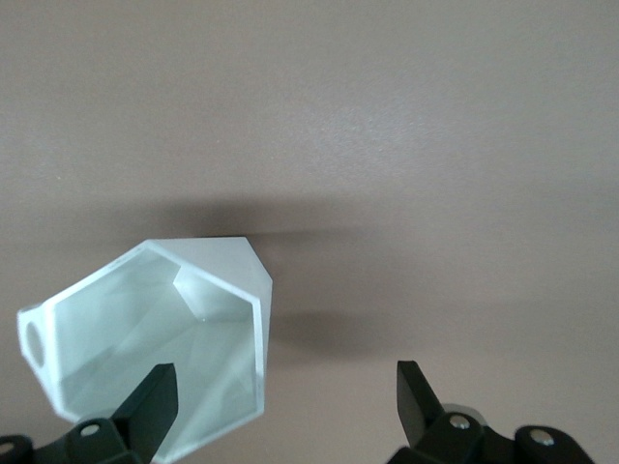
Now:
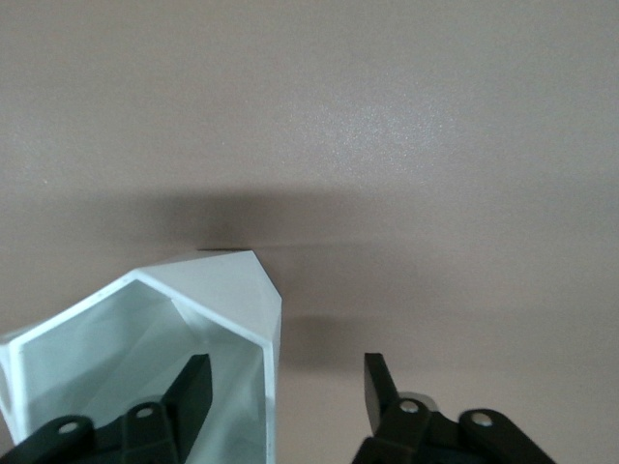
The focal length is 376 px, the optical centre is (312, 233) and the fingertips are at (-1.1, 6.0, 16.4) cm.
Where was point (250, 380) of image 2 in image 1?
[244, 353]
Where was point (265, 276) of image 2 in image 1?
[257, 260]
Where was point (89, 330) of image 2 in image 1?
[105, 300]
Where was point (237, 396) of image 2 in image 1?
[231, 368]
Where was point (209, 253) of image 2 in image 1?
[208, 237]
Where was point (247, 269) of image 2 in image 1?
[241, 250]
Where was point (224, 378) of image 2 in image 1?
[218, 355]
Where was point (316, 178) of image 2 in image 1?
[302, 171]
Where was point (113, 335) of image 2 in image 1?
[124, 307]
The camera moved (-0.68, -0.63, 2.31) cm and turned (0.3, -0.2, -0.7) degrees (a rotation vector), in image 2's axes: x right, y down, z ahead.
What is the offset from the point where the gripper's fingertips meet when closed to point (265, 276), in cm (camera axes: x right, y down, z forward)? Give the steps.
Same point in image 1: (257, 260)
Lens distortion: small
Without the rotation = (257, 260) rotated by (-0.3, 0.2, 0.7) degrees = (258, 261)
Disparity in y = 261 − 276 = -15 px
Pixels from centre = 261 − 233 = 28 px
Depth = (focal length × move down − pixels from centre × move ahead) ÷ disparity = (376 × (-0.63) − 28 × 2.31) ÷ (-15) = (-236.88 − 64.68) ÷ (-15) = -301.56 ÷ (-15) = 20.1 cm
Right of the camera = (x − centre x) × depth ÷ focal length = (265 − 312) × 20.1 ÷ 376 = -2.5 cm
Down from the camera = (y − centre y) × depth ÷ focal length = (276 − 233) × 20.1 ÷ 376 = 2.3 cm
From the fingertips = (right, down, depth) − fingertips = (-2.5, 2.3, 20.1) − (-1.1, 6.0, 16.4) = (-1.4, -3.7, 3.7) cm
Between the fingers? no
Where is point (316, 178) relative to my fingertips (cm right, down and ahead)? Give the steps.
Same point in image 1: (302, 171)
Lens distortion: small
Without the rotation = (302, 171) rotated by (-0.3, 0.2, 0.7) degrees = (304, 173)
Disparity in x = 304 − 316 = -12 px
Pixels from centre = 304 − 312 = -8 px
Depth = (focal length × move right − pixels from centre × move ahead) ÷ disparity = (376 × (-0.68) − (-8) × 2.31) ÷ (-12) = (-255.68 − (-18.48)) ÷ (-12) = -237.2 ÷ (-12) = 19.8 cm
Right of the camera = (x − centre x) × depth ÷ focal length = (316 − 312) × 19.8 ÷ 376 = 0.2 cm
Down from the camera = (y − centre y) × depth ÷ focal length = (178 − 233) × 19.8 ÷ 376 = -2.9 cm
From the fingertips = (right, down, depth) − fingertips = (0.2, -2.9, 19.8) − (-1.1, 6.0, 16.4) = (1.3, -8.9, 3.4) cm
Between the fingers? no
